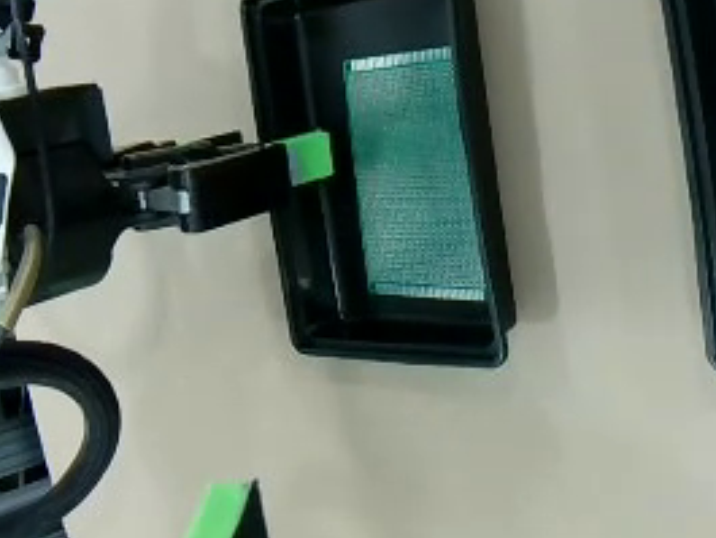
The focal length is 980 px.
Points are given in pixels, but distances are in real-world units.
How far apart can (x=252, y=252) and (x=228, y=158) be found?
0.155 meters

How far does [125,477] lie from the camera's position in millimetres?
724

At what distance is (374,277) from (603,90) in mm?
164

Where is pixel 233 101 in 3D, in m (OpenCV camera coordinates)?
(-0.072, -0.095, 0.546)

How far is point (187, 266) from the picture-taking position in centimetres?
60.7

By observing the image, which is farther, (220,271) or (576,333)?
(220,271)

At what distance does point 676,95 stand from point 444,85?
0.116 meters

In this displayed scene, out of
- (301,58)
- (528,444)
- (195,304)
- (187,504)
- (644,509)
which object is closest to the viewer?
(644,509)

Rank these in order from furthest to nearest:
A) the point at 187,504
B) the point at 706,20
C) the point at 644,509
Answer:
1. the point at 187,504
2. the point at 644,509
3. the point at 706,20

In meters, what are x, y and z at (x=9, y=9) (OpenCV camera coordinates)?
(-0.149, -0.106, 0.381)

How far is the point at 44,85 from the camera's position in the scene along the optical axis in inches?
27.32

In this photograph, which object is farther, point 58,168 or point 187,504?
point 187,504

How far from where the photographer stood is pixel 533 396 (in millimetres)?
444

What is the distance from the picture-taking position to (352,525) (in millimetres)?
552

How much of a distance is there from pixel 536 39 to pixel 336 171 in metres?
0.136

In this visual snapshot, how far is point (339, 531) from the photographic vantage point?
56.0cm

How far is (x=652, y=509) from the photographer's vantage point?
0.410m

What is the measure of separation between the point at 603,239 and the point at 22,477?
2.172 m

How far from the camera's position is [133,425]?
0.695 m

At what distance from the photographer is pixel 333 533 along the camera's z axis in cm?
56.6

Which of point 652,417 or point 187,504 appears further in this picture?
point 187,504

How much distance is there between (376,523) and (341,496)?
0.028m

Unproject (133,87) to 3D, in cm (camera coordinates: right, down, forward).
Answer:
(-14.8, -11.6, 61.2)
